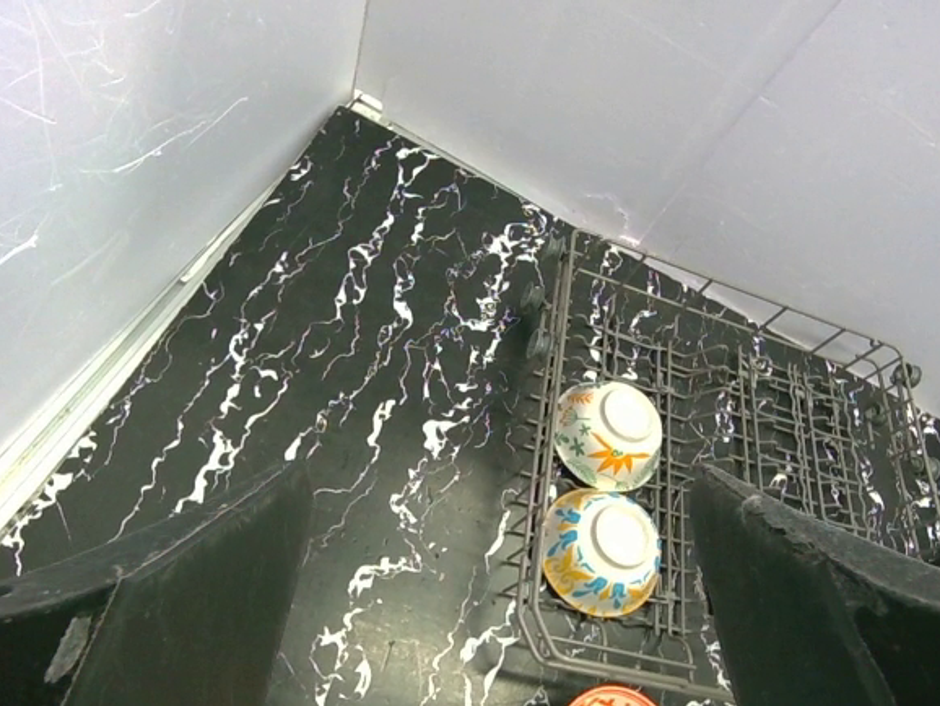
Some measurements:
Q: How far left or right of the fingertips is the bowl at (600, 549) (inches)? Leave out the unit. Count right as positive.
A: 3.2
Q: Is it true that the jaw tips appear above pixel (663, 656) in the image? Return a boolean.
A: true
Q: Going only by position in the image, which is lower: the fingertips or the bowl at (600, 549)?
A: the bowl at (600, 549)
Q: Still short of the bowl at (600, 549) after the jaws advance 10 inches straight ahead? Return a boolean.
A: false
